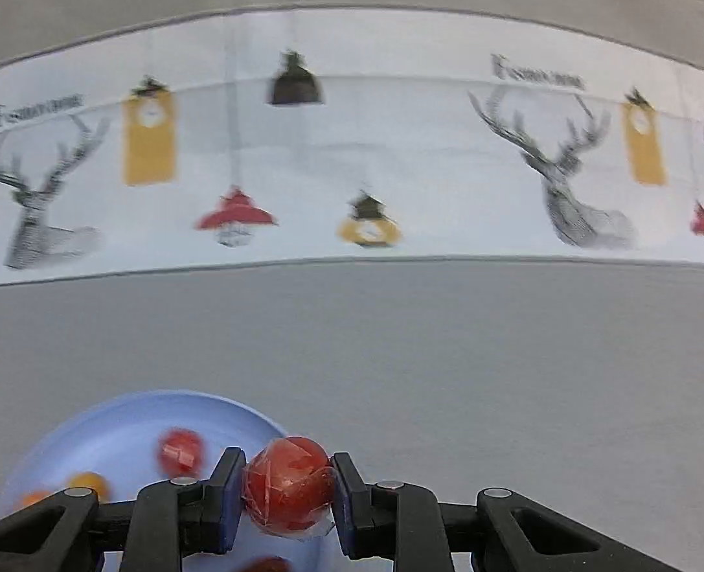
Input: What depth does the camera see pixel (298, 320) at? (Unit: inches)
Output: 15.3in
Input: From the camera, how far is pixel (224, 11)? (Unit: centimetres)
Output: 47.9cm
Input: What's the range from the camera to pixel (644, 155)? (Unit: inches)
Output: 21.3in
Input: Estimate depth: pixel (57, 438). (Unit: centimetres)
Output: 25.5cm
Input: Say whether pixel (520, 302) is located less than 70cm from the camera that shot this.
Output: yes
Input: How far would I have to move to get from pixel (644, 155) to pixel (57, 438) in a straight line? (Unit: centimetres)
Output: 69.8cm
